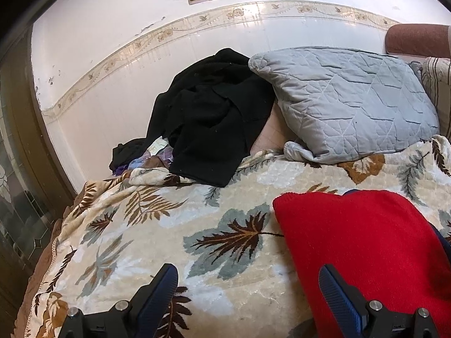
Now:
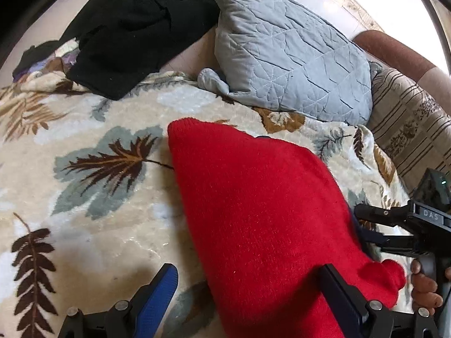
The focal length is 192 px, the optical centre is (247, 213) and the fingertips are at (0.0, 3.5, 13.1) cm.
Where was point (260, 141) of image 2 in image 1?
[344, 200]
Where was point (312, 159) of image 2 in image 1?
[391, 199]
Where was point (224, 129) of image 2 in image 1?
[317, 196]
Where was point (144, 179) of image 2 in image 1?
[262, 248]
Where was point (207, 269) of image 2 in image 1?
[312, 306]
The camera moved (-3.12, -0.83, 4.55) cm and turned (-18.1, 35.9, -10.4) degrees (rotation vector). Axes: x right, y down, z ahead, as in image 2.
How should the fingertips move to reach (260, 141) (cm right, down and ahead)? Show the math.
In image 1: (344, 200)
Lens distortion: too large to triangulate
Estimated depth ≈ 16.7 cm
Right of the camera ≈ 1.2 cm
Down from the camera ≈ -6.5 cm
Offset = (right, down, depth) - fingertips = (1.2, -6.5, 16.7) - (0.0, 3.5, 13.1) = (1.2, -10.0, 3.6) cm
Is that point where the fingertips would close? no
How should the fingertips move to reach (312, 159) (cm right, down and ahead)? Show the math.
In image 1: (391, 199)
Lens distortion: too large to triangulate
Estimated depth ≈ 19.8 cm
Right of the camera ≈ 7.3 cm
Down from the camera ≈ -5.9 cm
Offset = (right, down, depth) - fingertips = (7.3, -5.9, 19.8) - (0.0, 3.5, 13.1) = (7.3, -9.4, 6.7) cm
Is that point where the fingertips would close? no
